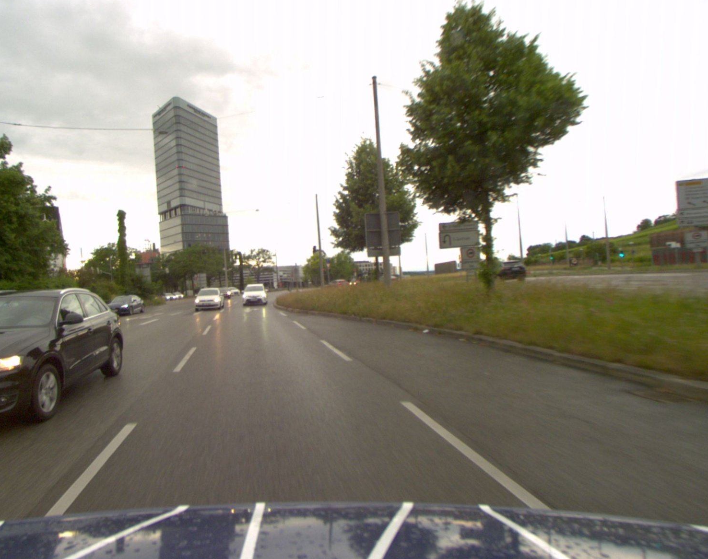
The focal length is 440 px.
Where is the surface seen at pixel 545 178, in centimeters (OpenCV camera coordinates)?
(524, -288, 1404)

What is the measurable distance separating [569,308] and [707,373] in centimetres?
460

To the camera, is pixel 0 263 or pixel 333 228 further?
pixel 333 228

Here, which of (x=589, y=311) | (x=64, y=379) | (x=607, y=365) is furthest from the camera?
(x=589, y=311)

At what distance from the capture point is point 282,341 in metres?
12.1

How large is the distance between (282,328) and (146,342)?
4.92m

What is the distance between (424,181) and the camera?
601 inches

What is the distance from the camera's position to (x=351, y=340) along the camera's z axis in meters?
12.4

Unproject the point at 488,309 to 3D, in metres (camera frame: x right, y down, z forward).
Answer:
(3.58, 0.87, 13.37)

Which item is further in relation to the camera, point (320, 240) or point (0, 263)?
point (320, 240)

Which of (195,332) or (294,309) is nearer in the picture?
(195,332)

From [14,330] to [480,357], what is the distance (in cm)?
880

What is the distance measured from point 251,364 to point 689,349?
275 inches

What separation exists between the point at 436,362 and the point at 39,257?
85.6ft

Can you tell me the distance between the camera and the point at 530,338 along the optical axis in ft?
31.7

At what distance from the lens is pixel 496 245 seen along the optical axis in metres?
15.5

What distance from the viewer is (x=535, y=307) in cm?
1211

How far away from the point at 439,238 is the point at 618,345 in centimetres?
1248

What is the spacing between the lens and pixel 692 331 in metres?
8.66

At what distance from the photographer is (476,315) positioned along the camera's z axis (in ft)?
43.4

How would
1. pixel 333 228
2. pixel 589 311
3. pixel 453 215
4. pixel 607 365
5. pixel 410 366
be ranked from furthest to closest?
pixel 333 228 > pixel 453 215 > pixel 589 311 > pixel 410 366 > pixel 607 365

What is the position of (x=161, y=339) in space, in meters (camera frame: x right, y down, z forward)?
(-6.20, 1.93, 13.01)

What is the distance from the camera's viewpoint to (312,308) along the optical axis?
21.2 meters
